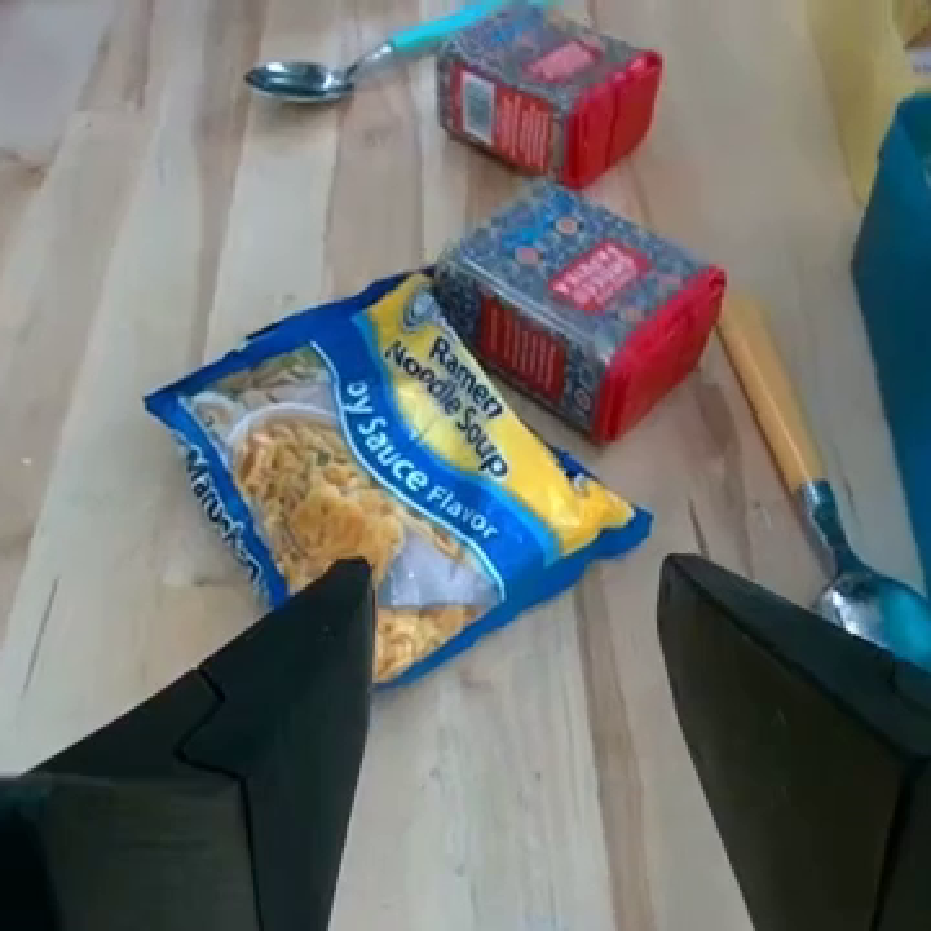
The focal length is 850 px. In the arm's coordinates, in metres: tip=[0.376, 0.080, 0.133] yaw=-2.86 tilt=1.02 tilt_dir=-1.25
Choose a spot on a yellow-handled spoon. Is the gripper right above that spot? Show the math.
Yellow-handled spoon: at (865, 603)
Where the gripper would land: (524, 863)
Offset right in the picture: about 0.106 m
Offset up in the picture: about 0.070 m
Picture right, in the arm's axes = (cos(yaw), sin(yaw)) = (cos(-2.86), sin(-2.86)) = (-0.961, -0.278)
Picture up, in the arm's axes = (-sin(yaw), cos(yaw)) = (0.278, -0.961)
Move = offset right * picture right + offset up * picture up = 0.106 * (-0.961, -0.278) + 0.070 * (0.278, -0.961) = (-0.082, -0.097) m
Goal = tip + move = (0.376, 0.080) + (-0.082, -0.097) = (0.294, -0.017) m
Length of the move = sqrt((-0.082)^2 + (-0.097)^2) = 0.127 m
Lined up (within 0.02 m)? 0.127 >= 0.02, so no
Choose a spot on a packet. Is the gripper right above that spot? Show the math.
Packet: at (360, 448)
Where the gripper would land: (524, 863)
Offset right in the picture: about -0.047 m
Offset up in the picture: about 0.110 m
Picture right, in the arm's axes = (cos(yaw), sin(yaw)) = (cos(-2.86), sin(-2.86)) = (-0.961, -0.278)
Picture up, in the arm's axes = (-sin(yaw), cos(yaw)) = (0.278, -0.961)
Move = offset right * picture right + offset up * picture up = -0.047 * (-0.961, -0.278) + 0.110 * (0.278, -0.961) = (0.076, -0.093) m
Goal = tip + move = (0.376, 0.080) + (0.076, -0.093) = (0.452, -0.013) m
Length of the move = sqrt(0.076^2 + (-0.093)^2) = 0.120 m
Lined up (within 0.02 m)? 0.120 >= 0.02, so no
